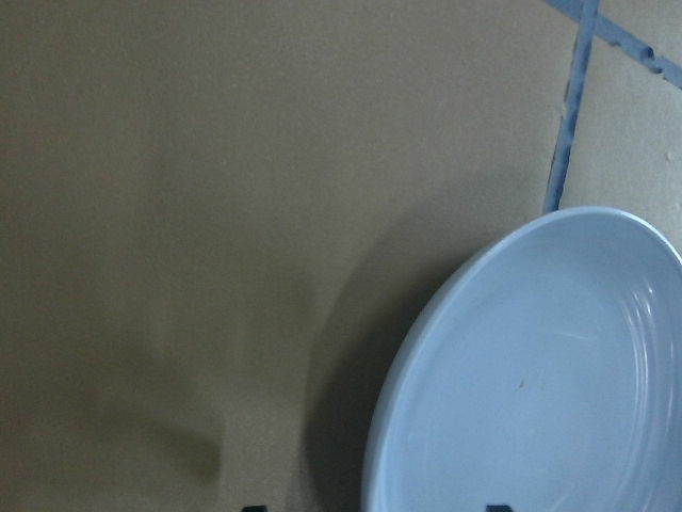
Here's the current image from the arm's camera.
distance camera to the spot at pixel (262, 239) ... 0.16 meters.
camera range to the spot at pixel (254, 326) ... 0.16 meters.
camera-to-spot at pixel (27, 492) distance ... 0.13 meters.
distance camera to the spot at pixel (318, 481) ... 0.17 meters.
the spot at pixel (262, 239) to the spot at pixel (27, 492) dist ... 0.09 meters.
